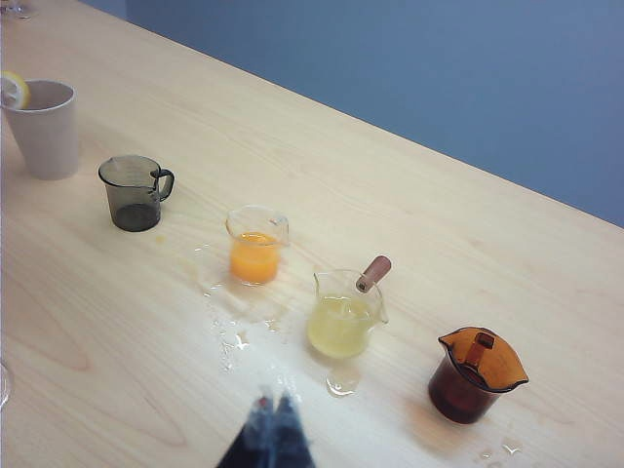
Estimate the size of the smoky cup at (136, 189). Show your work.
True size ≈ 8.2 cm
Opposite edges: (136, 155), (136, 231)
Size in the image = 231 - 155 = 76 px
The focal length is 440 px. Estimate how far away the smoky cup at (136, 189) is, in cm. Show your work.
Depth = focal length * true size / size in the image = 440 * 8.2 / 76 = 47.5 cm
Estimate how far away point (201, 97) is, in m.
0.733
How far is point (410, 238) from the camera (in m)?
0.548
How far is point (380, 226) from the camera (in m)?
0.557
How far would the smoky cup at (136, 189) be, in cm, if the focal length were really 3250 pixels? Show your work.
Depth = focal length * true size / size in the image = 3250 * 8.2 / 76 = 350.7 cm
